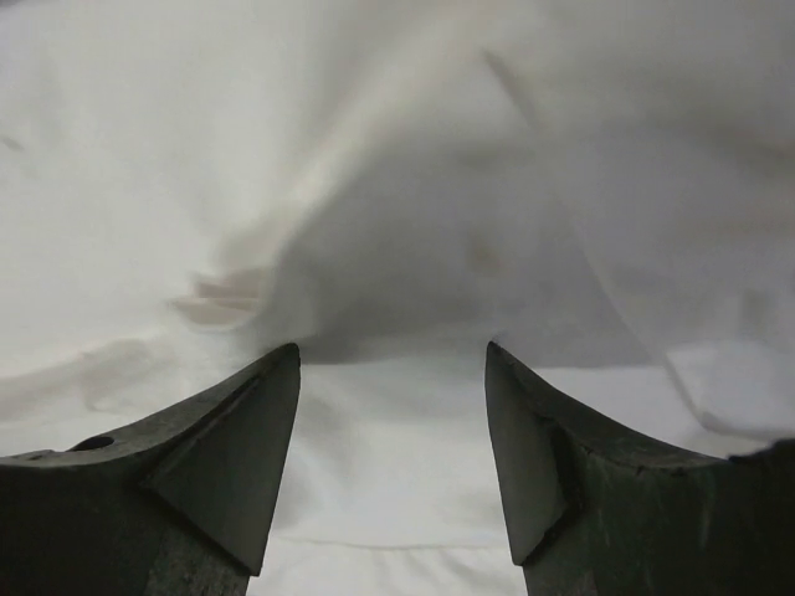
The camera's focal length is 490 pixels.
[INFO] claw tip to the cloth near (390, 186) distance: 51 millimeters.
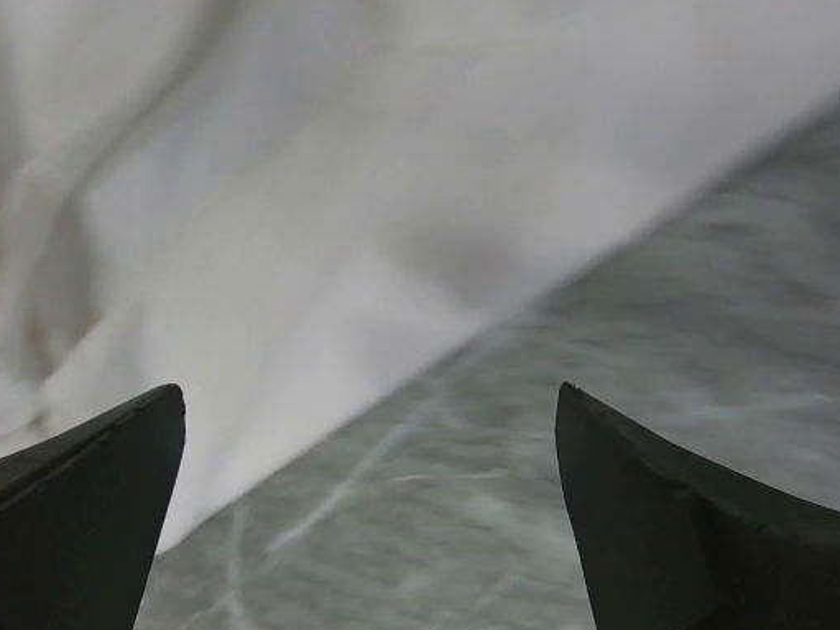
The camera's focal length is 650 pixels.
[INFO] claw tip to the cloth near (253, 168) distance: 103 millimeters.
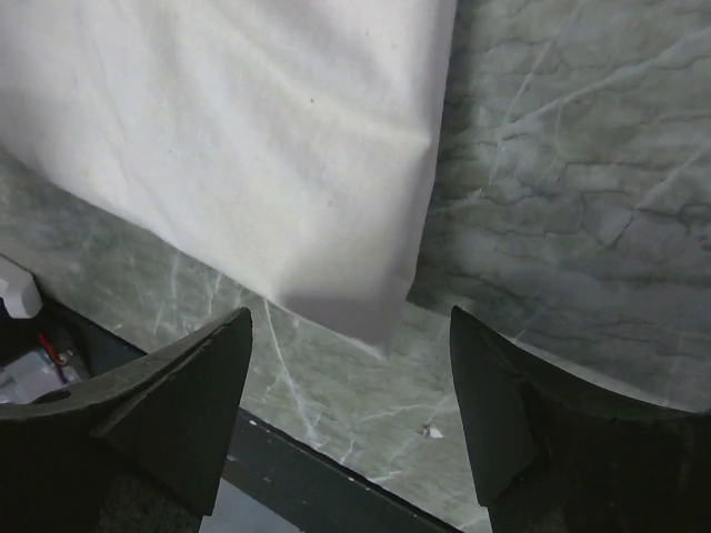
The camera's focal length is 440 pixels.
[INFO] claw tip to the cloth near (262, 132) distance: 66 millimeters.
